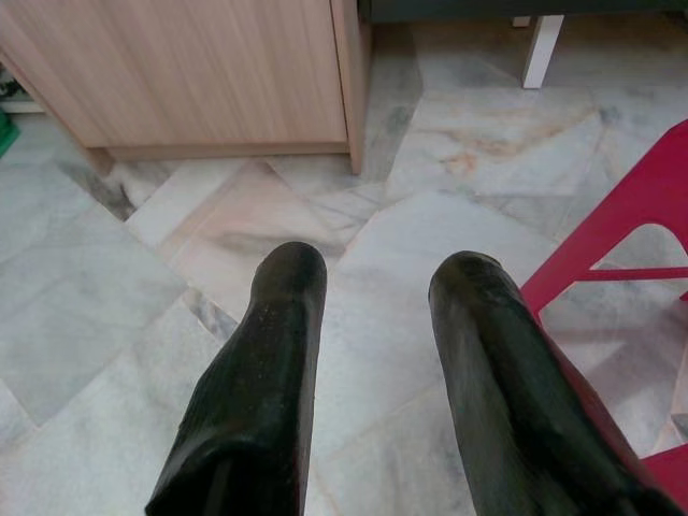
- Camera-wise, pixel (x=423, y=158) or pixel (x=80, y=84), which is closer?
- Pixel (x=80, y=84).
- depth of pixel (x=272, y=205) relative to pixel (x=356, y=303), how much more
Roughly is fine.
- About 5 inches.
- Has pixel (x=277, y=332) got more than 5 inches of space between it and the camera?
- No.
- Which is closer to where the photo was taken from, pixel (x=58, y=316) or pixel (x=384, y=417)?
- Pixel (x=384, y=417).
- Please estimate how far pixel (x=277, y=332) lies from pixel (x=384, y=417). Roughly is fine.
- About 24 inches.
